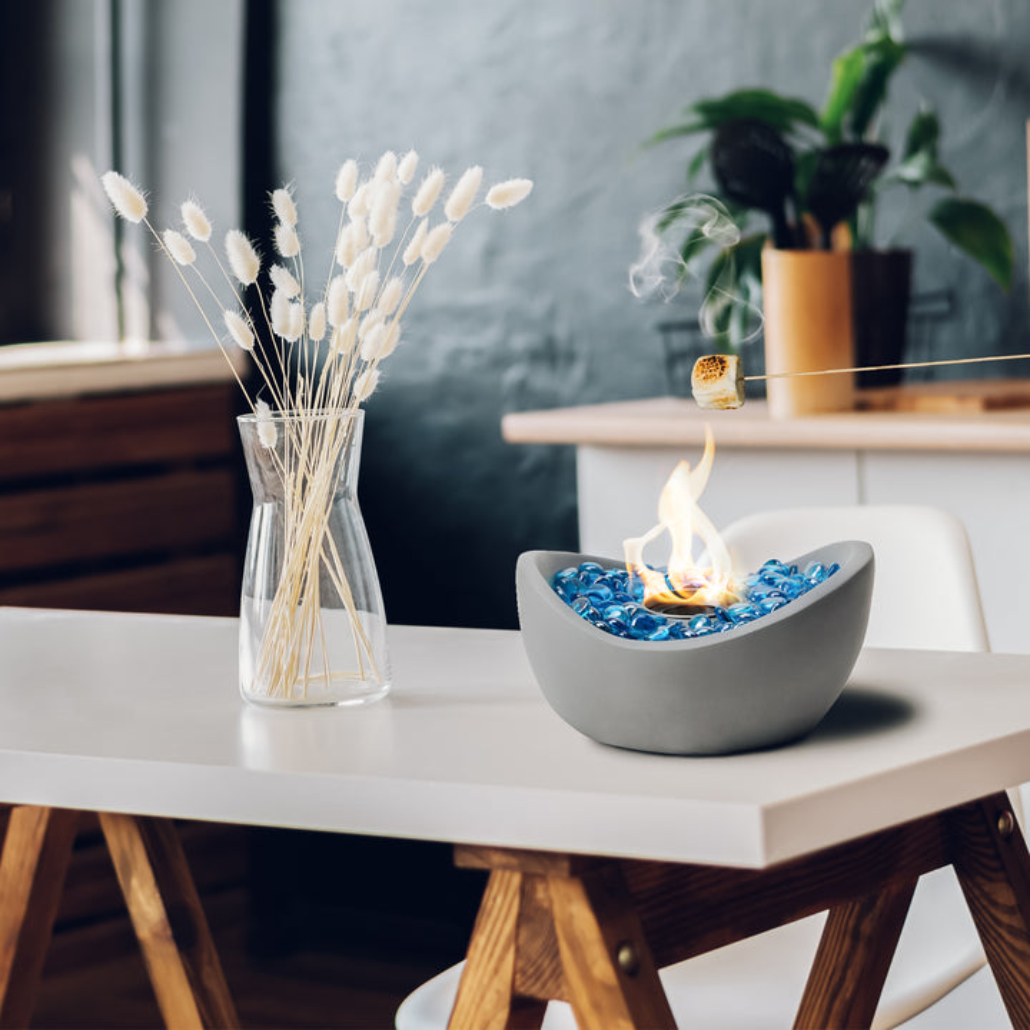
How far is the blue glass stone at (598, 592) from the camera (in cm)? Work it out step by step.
Edge pixels: (583, 593), (614, 593)
Real size ~ 2.4 cm
Apparent size = 614 - 583 = 31 px
Focal length ~ 3720 px
Depth = focal length * real size / apparent size = 3720 * 2.4 / 31 = 288.0 cm
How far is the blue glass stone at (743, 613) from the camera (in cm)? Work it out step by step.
Edge pixels: (722, 622), (760, 603)
Real size ~ 3.3 cm
Apparent size = sqrt((760 - 722)**2 + (622 - 603)**2) = 42 px
Depth = focal length * real size / apparent size = 3720 * 3.3 / 42 = 292.3 cm
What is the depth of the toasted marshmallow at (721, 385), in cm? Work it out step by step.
Edge pixels: (717, 354), (717, 409)
Real size ~ 4.4 cm
Apparent size = 409 - 354 = 55 px
Depth = focal length * real size / apparent size = 3720 * 4.4 / 55 = 297.6 cm
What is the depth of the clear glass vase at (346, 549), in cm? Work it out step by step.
Edge pixels: (315, 413), (313, 706)
Real size ~ 24.1 cm
Apparent size = sqrt((315 - 313)**2 + (706 - 413)**2) = 293 px
Depth = focal length * real size / apparent size = 3720 * 24.1 / 293 = 306.0 cm
